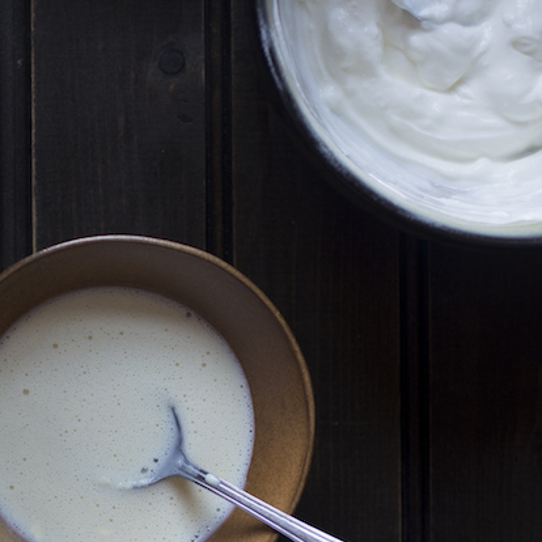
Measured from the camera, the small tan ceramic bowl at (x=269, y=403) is 465 mm away.
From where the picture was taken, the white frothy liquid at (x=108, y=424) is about 469 mm away.
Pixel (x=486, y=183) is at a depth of 466 mm.
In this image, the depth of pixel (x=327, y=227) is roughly 489 mm.
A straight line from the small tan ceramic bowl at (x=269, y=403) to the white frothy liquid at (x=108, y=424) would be 53 mm long.
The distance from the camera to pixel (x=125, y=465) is 469 mm.
